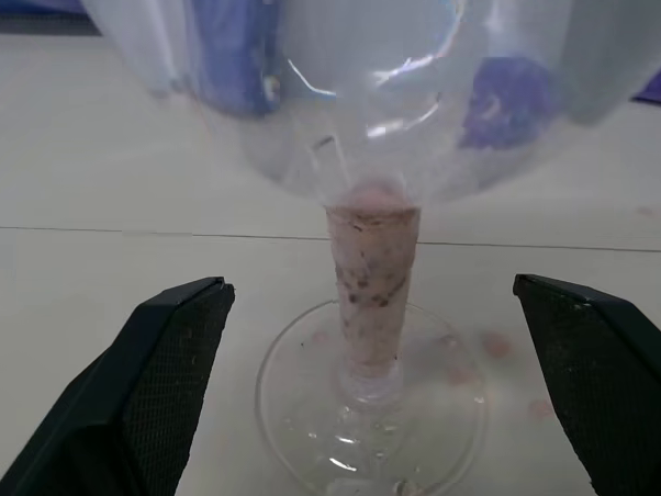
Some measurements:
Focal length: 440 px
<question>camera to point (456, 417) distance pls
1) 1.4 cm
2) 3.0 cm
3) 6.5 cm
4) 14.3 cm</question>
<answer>4)</answer>
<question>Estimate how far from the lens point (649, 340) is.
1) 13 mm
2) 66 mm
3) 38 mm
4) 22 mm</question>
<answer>2)</answer>
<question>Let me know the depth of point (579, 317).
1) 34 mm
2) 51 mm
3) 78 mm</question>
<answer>3)</answer>
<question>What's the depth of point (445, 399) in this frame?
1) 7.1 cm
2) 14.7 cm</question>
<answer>2)</answer>
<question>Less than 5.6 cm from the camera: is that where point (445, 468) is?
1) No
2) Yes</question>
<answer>1)</answer>
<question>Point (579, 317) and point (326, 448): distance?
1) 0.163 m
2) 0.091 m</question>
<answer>2)</answer>
